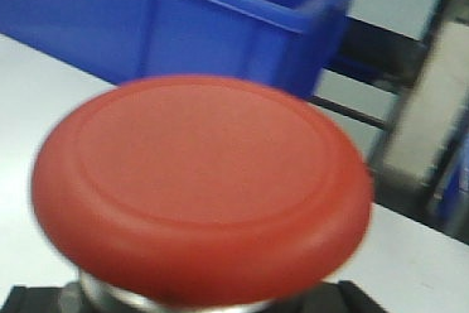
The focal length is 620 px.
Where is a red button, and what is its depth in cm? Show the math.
Pixel: (191, 189)
Opposite edges: (32, 191), (371, 191)
Size in pixels = 371 - 32 = 339 px
Real size ~ 4.4 cm
Depth = focal length * real size / size in pixels = 620 * 4.4 / 339 = 8.0 cm
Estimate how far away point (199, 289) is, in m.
0.07
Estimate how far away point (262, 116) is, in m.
0.09
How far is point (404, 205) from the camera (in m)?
0.56
